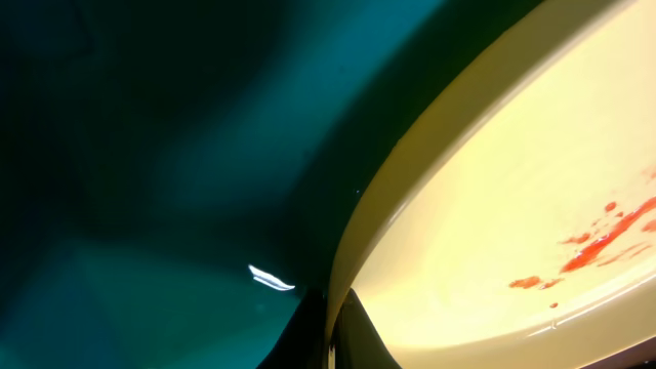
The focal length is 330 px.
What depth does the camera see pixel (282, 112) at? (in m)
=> The z-distance from the camera to pixel (282, 112) is 0.063 meters.
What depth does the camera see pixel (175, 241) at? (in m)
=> The z-distance from the camera to pixel (175, 241) is 0.079 meters.
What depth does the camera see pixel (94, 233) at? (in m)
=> The z-distance from the camera to pixel (94, 233) is 0.071 meters.
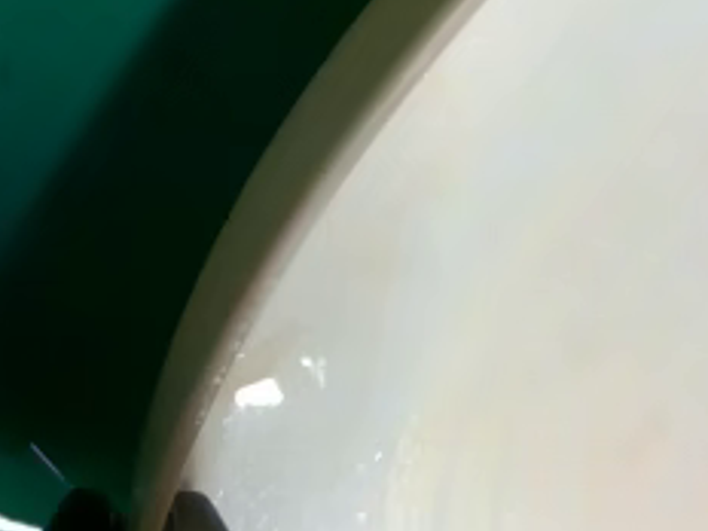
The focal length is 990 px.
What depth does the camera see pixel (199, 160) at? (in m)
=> The z-distance from the camera to pixel (199, 160) is 0.093 meters.
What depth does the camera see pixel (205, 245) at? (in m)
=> The z-distance from the camera to pixel (205, 245) is 0.099 meters.
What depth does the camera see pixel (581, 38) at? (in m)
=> The z-distance from the camera to pixel (581, 38) is 0.101 meters.
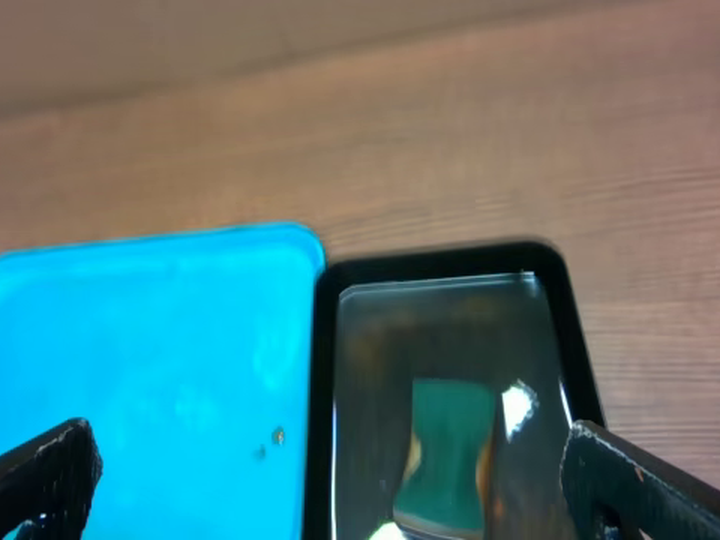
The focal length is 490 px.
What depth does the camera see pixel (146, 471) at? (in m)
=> The z-distance from the camera to pixel (146, 471) is 0.372 meters.
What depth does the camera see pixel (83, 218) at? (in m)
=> The z-distance from the camera to pixel (83, 218) is 0.550 meters.
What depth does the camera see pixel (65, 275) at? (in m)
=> The z-distance from the camera to pixel (65, 275) is 0.503 meters.
